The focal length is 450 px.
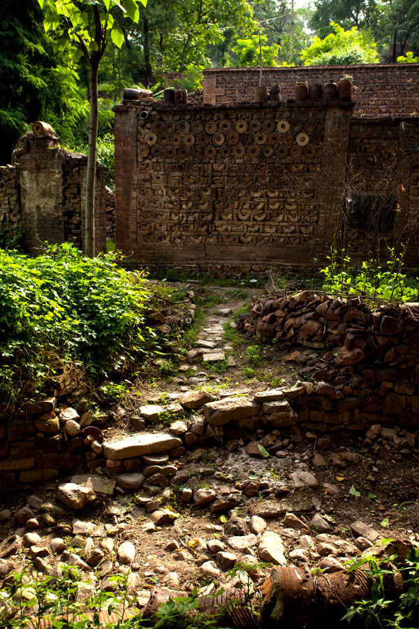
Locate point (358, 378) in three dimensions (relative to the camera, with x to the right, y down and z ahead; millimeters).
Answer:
(1527, 654, 4562)

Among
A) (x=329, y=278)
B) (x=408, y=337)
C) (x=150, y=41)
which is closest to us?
(x=408, y=337)

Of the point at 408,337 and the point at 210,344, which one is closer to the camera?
the point at 408,337

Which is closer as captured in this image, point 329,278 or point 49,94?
point 329,278

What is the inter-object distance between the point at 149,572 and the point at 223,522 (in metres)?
0.72

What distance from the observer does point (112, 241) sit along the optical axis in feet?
40.8

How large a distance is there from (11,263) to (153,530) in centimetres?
293

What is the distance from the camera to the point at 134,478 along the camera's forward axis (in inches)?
151

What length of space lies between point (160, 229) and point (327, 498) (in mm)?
7231

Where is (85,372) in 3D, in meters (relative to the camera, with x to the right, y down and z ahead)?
(-1.22, 0.57, 4.39)

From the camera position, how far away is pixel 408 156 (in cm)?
896

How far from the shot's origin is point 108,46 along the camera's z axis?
20516 millimetres

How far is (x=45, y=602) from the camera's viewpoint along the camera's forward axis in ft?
8.38

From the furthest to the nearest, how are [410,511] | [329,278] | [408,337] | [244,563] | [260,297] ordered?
[260,297] → [329,278] → [408,337] → [410,511] → [244,563]

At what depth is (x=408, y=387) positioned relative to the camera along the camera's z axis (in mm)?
4527

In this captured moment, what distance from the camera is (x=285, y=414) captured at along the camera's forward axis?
435cm

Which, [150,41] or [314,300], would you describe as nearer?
[314,300]

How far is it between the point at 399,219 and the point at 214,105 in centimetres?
445

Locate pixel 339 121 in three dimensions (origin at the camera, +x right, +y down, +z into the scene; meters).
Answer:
(2.60, -3.85, 8.91)

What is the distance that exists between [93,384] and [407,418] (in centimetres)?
318

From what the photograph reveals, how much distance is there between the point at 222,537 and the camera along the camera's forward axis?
10.7 ft

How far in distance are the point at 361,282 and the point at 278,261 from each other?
402 centimetres

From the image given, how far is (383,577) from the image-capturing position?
8.38 feet
